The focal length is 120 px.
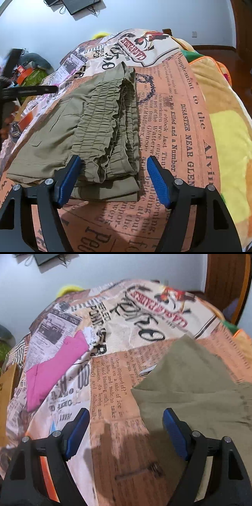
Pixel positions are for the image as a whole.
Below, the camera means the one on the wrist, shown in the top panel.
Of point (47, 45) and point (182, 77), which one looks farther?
point (47, 45)

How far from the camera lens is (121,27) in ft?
3.660

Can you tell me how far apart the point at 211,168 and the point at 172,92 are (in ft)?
0.565

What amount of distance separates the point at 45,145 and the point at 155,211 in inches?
6.71

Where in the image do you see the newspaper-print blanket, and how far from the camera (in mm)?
[173, 124], 182 mm

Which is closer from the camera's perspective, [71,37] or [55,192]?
[55,192]

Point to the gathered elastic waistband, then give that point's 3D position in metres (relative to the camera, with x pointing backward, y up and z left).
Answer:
[101,120], at (-0.154, 0.007, 0.031)

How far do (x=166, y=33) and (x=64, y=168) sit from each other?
41.59 inches

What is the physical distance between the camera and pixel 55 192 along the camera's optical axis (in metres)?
0.059

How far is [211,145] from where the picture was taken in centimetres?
14.4

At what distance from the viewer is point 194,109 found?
19.3cm

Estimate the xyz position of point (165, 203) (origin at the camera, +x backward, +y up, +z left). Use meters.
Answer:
(-0.063, -0.050, -0.027)

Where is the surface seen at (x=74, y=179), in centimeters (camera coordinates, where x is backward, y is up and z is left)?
(-8.3, -4.4, 4.1)

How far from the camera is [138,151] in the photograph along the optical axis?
0.503 feet

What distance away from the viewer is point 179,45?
1.048 feet

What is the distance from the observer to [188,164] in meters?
0.135

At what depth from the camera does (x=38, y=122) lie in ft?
0.895

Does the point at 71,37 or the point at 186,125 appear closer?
the point at 186,125

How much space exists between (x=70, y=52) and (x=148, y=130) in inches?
33.98
